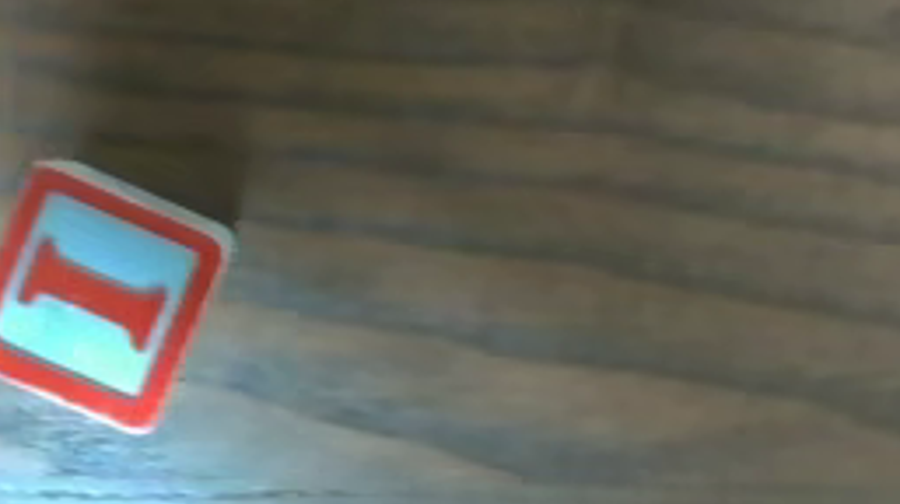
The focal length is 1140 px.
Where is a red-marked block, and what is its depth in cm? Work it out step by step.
Location: (106, 267)
Endpoints: (52, 395), (140, 190)
Apparent span = √((140 − 52)² + (395 − 190)²) = 223 px
Physical span ≈ 3.1 cm
Distance = focal length × physical span ÷ apparent span = 1140 × 3.1 ÷ 223 = 15.8 cm
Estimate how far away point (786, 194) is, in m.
0.19
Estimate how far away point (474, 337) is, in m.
0.19
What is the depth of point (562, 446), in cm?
18.9
